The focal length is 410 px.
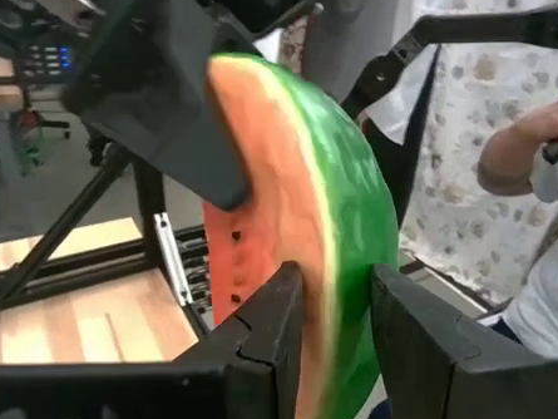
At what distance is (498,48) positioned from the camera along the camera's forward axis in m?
1.896

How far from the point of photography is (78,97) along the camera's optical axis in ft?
0.473

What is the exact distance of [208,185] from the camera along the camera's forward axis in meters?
0.123

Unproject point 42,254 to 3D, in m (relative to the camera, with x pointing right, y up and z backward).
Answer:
(-0.353, -0.066, -0.616)

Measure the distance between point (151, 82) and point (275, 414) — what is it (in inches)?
4.36

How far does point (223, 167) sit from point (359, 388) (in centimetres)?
7.2

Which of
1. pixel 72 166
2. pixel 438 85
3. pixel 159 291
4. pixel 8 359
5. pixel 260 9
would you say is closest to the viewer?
pixel 260 9

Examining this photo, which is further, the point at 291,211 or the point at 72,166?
the point at 72,166

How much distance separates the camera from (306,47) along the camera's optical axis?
2.988 meters

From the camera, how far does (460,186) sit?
86.02 inches

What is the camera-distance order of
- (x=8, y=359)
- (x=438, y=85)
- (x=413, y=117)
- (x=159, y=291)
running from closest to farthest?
(x=8, y=359) → (x=159, y=291) → (x=438, y=85) → (x=413, y=117)

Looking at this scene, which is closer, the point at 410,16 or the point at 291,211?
the point at 291,211

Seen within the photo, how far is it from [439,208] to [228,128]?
2393 millimetres

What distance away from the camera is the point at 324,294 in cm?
9.7

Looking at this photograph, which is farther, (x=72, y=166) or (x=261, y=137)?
(x=72, y=166)

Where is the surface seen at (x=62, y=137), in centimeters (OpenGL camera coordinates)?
(-169.3, 56.4, -323.2)

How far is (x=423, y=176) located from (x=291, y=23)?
2.304 metres

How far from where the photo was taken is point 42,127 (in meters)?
3.204

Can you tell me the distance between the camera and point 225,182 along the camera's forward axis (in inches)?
4.77

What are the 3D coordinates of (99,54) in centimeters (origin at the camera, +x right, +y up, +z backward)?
(-6.0, 5.2, -13.8)

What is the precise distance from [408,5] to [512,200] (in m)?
1.222

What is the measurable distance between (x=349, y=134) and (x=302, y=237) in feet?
0.109

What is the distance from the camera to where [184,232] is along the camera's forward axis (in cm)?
77.7
